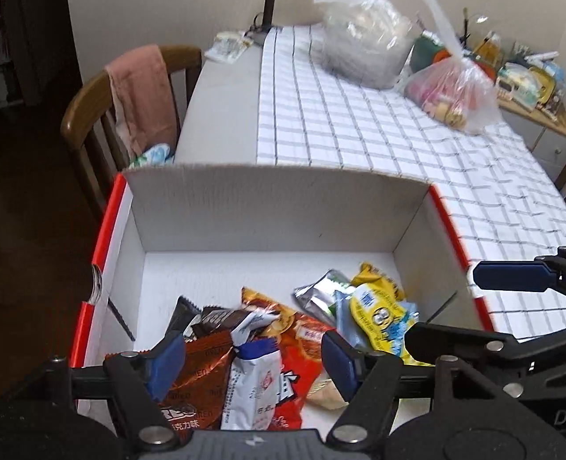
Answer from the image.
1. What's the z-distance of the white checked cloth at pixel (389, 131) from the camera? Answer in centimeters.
Maybe 55.0 centimeters.
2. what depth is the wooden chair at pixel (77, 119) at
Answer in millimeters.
About 474 millimeters from the camera.
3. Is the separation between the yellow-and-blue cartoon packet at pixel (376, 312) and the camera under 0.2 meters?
no
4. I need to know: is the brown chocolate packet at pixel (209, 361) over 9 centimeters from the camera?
yes
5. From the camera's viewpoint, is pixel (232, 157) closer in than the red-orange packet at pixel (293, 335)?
no
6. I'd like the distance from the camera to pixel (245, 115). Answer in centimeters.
51.3 centimeters, roughly.
